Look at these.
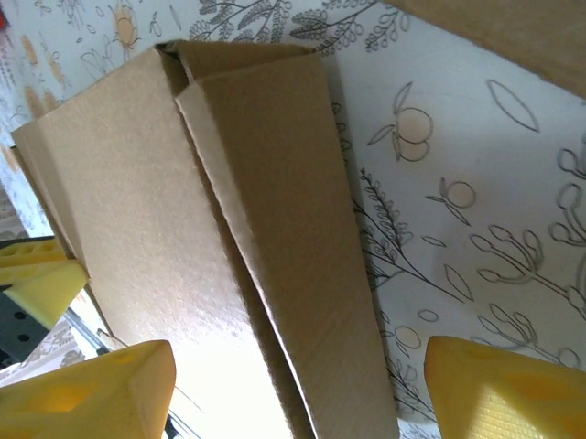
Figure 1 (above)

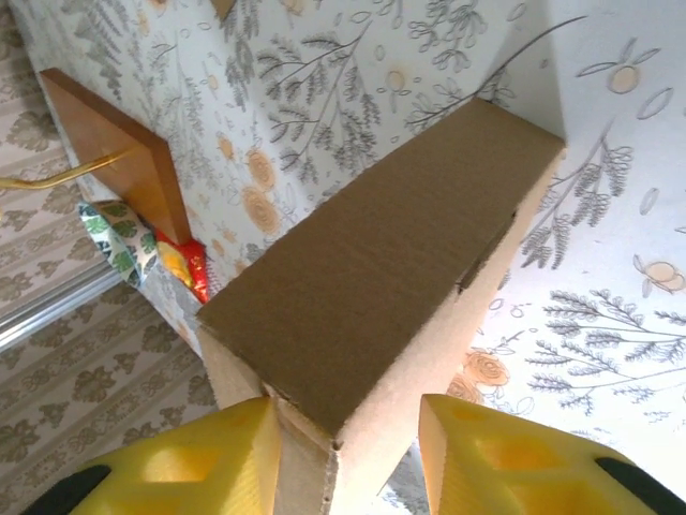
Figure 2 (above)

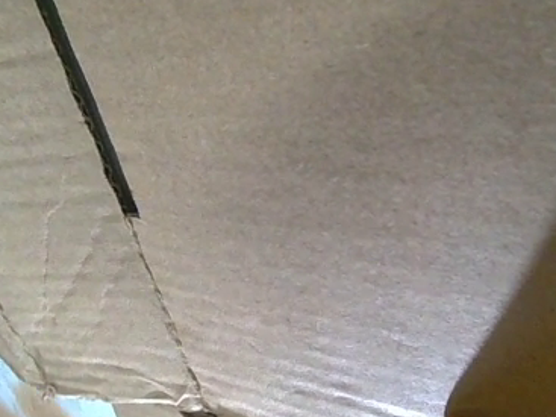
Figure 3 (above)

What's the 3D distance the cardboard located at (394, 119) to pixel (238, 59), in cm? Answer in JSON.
{"value_cm": 2}
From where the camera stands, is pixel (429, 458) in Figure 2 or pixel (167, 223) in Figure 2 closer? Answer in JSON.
{"value": "pixel (429, 458) in Figure 2"}
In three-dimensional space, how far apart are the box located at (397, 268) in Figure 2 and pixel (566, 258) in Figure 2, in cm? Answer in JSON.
{"value_cm": 11}
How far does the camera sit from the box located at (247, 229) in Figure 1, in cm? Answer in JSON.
{"value_cm": 7}
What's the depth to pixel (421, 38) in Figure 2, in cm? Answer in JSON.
{"value_cm": 17}
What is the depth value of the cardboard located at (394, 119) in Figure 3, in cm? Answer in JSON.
{"value_cm": 7}
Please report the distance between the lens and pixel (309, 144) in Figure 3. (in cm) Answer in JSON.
{"value_cm": 8}
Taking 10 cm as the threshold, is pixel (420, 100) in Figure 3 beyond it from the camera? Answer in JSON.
{"value": false}
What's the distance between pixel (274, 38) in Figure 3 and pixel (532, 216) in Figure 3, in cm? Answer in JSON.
{"value_cm": 4}
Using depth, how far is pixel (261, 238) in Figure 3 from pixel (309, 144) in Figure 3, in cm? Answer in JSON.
{"value_cm": 2}
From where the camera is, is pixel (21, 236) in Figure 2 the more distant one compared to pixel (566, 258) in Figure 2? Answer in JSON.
{"value": true}
